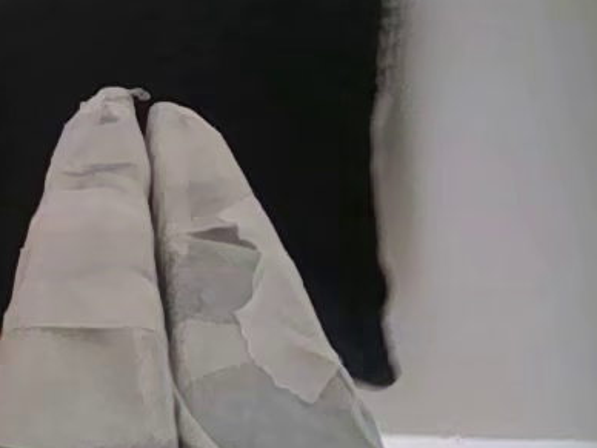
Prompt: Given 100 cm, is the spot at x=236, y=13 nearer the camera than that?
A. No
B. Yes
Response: B. Yes

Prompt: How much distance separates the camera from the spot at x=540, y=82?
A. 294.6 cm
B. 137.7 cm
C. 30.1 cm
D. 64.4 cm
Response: D. 64.4 cm

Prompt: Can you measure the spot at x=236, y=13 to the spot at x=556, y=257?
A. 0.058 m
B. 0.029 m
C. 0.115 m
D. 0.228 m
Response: D. 0.228 m

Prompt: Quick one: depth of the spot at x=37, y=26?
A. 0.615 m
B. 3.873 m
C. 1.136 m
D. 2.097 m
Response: A. 0.615 m

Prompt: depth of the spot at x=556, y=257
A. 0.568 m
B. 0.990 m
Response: A. 0.568 m

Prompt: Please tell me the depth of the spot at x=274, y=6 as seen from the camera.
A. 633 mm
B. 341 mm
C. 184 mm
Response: A. 633 mm

